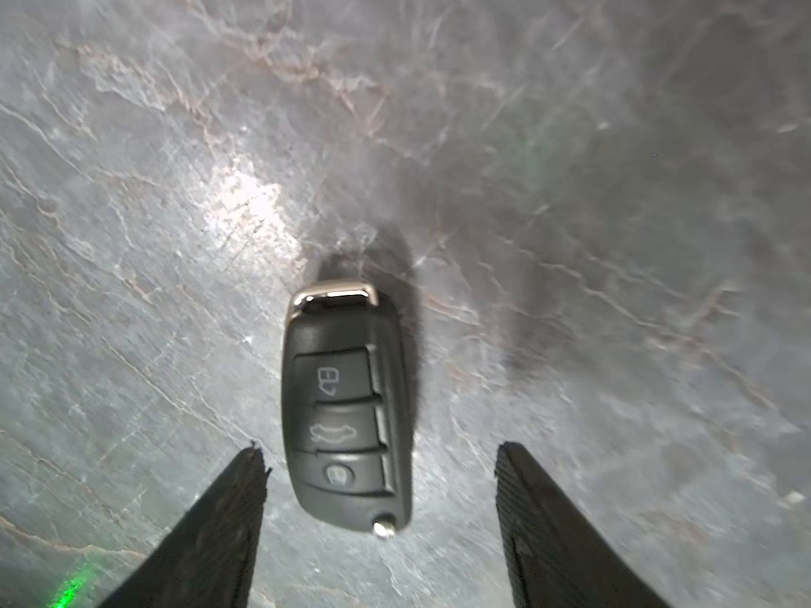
Could you tell me how long the fob at x=343, y=391 is in the real world? approx. 0.065 m
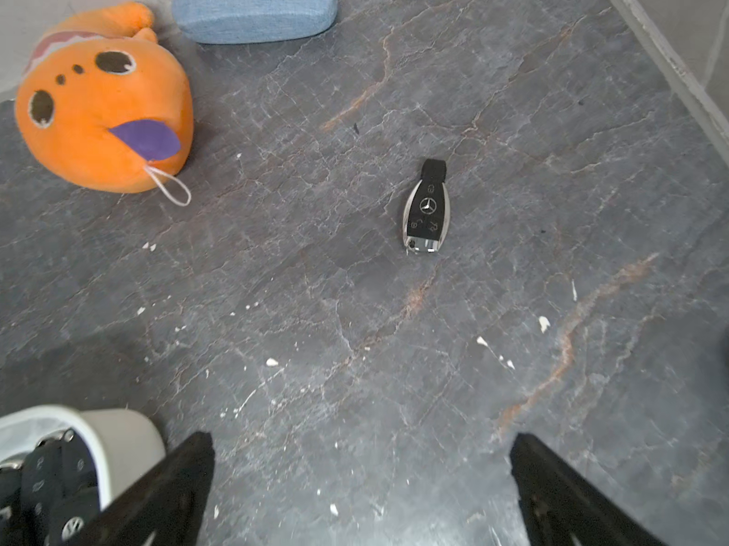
Could you tell me how long the silver-and-black fob at x=425, y=215 is in the real world? approx. 0.073 m
